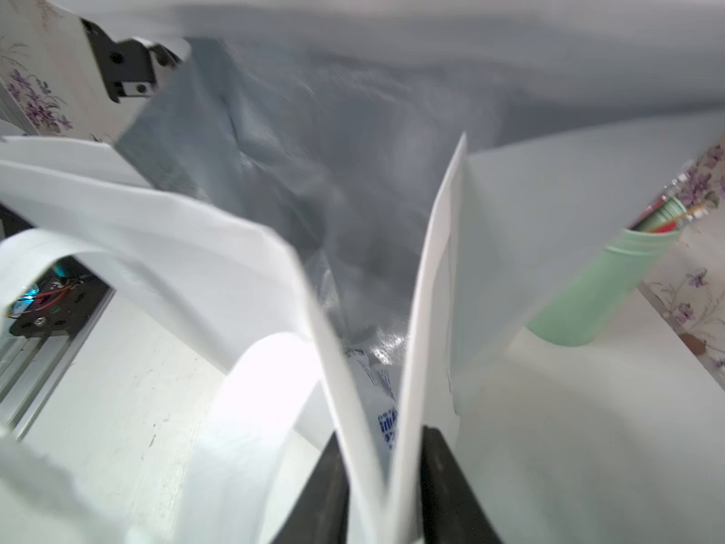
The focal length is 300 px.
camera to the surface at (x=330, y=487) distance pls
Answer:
Estimated at 7.2cm.
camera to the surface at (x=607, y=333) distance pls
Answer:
Estimated at 35.4cm.
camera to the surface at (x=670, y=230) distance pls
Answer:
Estimated at 24.1cm.
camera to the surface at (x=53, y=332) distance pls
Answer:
Estimated at 37.2cm.
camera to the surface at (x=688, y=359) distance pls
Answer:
Estimated at 32.9cm.
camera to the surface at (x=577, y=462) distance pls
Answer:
Estimated at 26.8cm.
